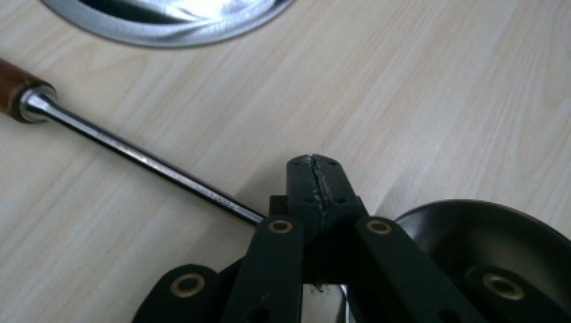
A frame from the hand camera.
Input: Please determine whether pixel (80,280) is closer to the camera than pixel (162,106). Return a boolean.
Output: True
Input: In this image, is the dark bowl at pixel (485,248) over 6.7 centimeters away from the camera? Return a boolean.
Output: True
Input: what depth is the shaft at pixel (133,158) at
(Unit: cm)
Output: 11.5 centimeters
